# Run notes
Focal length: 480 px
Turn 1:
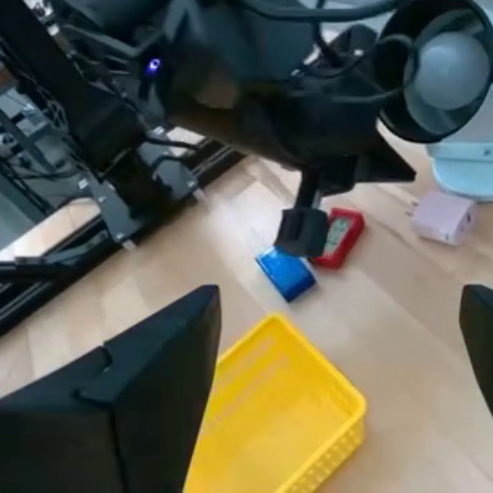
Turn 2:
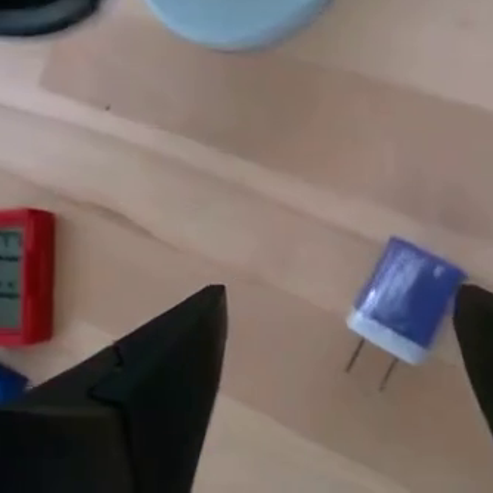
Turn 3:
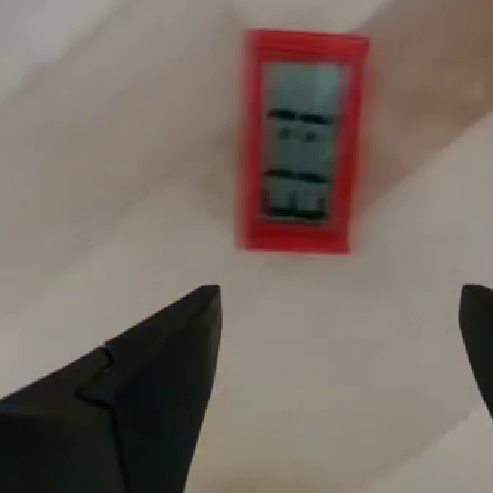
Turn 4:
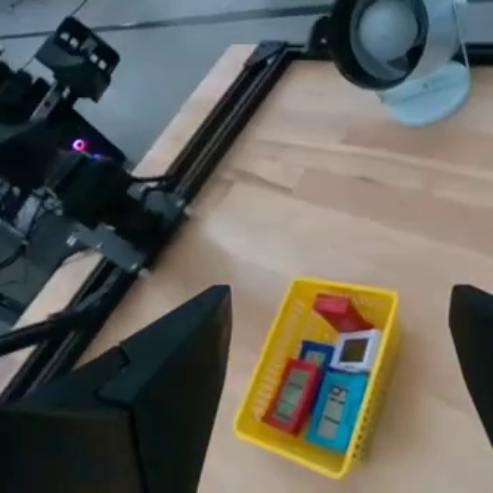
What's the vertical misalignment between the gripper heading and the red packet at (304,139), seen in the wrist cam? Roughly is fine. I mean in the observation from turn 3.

0.03 m up

